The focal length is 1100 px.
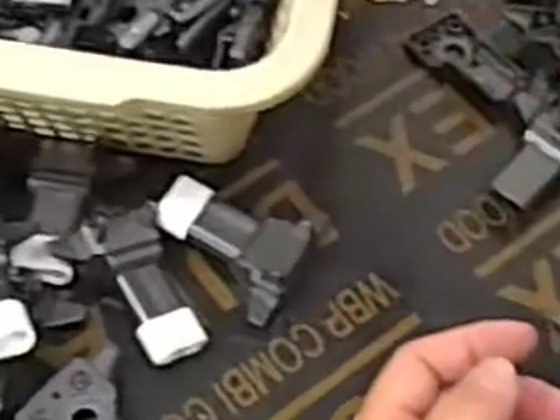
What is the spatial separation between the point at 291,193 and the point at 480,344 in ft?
0.435

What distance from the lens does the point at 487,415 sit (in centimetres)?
35.6

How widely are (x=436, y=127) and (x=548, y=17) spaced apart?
7.7 cm

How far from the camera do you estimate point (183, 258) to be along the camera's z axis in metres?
0.471

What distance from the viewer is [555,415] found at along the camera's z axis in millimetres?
386

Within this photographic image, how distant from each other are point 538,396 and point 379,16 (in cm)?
23.7

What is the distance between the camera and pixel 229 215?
47.4cm

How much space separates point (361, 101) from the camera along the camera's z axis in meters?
0.523

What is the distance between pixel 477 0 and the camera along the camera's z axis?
55.5 centimetres

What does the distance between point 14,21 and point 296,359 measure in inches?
8.31

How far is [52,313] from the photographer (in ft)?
1.489

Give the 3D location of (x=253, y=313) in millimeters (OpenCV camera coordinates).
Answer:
(-11, 43, 458)

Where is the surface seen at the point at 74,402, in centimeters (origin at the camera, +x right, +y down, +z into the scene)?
(-7.7, 7.2, 42.1)

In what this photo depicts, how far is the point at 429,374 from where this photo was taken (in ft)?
1.283

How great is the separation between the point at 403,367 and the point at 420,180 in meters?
0.131

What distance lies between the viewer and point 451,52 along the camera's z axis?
1.752ft

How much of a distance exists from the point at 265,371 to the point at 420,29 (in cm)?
19.6

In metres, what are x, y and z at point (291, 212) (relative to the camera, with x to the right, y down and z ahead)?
(0.005, 0.001, 0.492)
